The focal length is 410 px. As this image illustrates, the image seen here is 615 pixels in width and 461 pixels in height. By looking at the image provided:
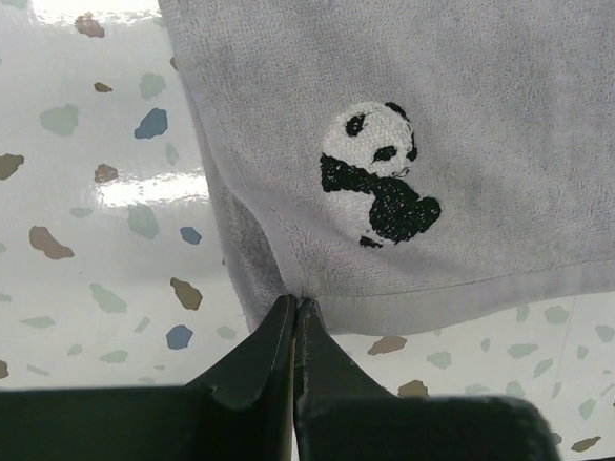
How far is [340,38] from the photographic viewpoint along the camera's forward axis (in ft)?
0.494

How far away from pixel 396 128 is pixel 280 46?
0.055 metres

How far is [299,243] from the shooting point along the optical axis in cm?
17.0

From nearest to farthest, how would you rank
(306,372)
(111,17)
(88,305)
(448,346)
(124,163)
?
1. (306,372)
2. (111,17)
3. (124,163)
4. (88,305)
5. (448,346)

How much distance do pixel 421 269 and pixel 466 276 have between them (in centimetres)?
2.4

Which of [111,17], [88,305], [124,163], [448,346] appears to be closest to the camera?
[111,17]

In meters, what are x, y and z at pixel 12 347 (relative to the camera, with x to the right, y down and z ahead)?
(-0.144, 0.057, 0.201)

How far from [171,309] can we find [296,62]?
0.126 m

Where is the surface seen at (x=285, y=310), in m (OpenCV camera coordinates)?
(-0.007, 0.025, 0.126)

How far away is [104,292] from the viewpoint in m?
0.193

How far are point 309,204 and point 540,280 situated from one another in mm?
121

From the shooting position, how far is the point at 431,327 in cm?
19.8

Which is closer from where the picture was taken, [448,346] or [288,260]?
[288,260]

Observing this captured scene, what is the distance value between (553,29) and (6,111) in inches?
8.35

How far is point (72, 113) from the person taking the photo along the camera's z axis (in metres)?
0.161

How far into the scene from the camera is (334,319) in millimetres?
189

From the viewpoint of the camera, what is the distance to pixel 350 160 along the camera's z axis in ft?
0.549

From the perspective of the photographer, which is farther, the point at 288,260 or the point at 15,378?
the point at 15,378

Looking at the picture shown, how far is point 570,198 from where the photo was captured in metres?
0.181

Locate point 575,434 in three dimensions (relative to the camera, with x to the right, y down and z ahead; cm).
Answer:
(17.2, 13.1, 25.3)

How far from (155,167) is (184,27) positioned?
5.5 centimetres

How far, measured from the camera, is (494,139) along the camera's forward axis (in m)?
0.170

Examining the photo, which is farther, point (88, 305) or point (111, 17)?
point (88, 305)
